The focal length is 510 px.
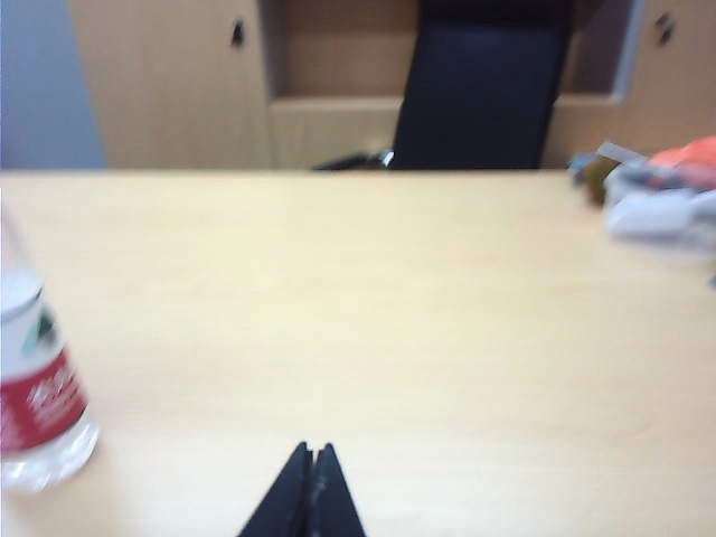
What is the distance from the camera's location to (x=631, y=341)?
453mm

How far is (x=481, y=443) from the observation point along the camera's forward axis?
351 mm

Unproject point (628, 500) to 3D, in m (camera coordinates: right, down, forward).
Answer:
(0.159, 0.141, 0.307)

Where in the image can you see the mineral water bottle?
(34, 382)

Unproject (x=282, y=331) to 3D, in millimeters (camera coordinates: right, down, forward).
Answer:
(-77, 61, 479)

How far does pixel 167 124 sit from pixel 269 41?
0.39m

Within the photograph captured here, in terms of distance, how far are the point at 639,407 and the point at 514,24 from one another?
3.280 ft

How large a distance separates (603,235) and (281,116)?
1080mm

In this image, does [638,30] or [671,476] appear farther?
[638,30]

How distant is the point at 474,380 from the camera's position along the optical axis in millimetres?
411

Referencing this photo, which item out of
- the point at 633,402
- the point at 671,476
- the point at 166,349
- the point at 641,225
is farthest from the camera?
the point at 641,225

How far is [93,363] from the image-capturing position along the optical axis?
444 mm

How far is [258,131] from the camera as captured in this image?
1.52 meters

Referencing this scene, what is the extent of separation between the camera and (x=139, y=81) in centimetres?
147.0

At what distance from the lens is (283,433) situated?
363 mm

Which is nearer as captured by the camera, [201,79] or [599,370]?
[599,370]

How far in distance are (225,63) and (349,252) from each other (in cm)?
105.9

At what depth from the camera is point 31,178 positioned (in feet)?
3.12
